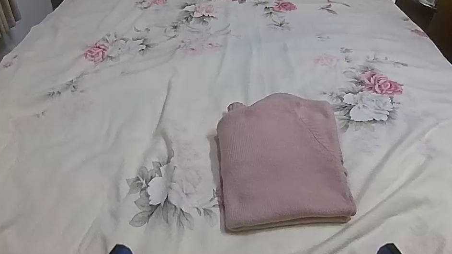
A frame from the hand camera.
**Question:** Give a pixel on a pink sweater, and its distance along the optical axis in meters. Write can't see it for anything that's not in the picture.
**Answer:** (282, 164), 0.48 m

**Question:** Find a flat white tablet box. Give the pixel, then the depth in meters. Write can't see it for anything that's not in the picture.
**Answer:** can't see it

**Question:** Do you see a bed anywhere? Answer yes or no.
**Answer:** Yes

